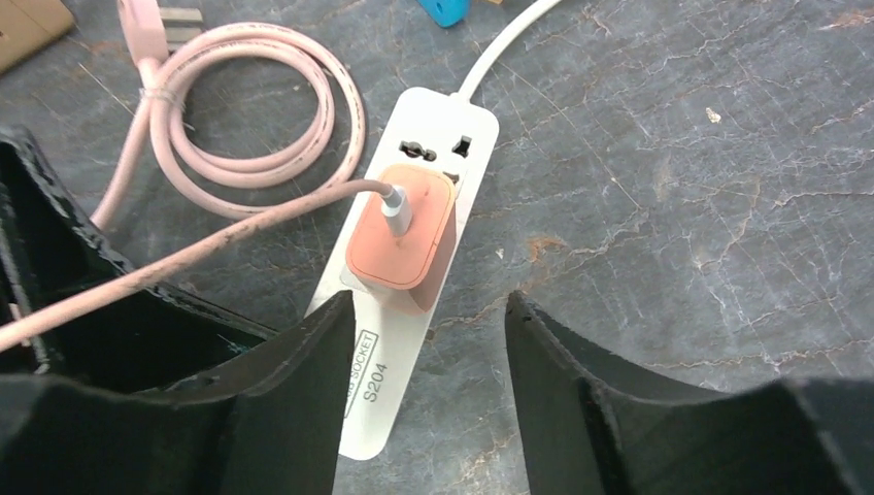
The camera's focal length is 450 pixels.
Measured left/right from the fingertips, the pink plug at (402, 241) sits 0.9 centimeters to the left.
In the gripper's forward direction, the gap from the tips to the pink plug at (402, 241) measures 1.1 centimeters.
